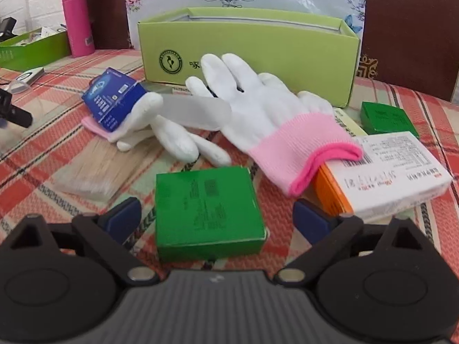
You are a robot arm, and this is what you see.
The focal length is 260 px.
(1) distance from camera to the light green open carton?
Solution: 11.1 inches
(2) Width of the green box at pixel [206, 210] please.
Solution: 2.4 inches
(3) Can you tell me which is farther away, the green box at pixel [206, 210] or the blue box at pixel [111, 101]?
Solution: the blue box
(4) How far from the pink bottle at pixel [77, 18] is the light green open carton at pixel [249, 52]?
Solution: 18.7 inches
(5) How far does the pink bottle lie from the point of view of this shot?
Solution: 19.8 inches
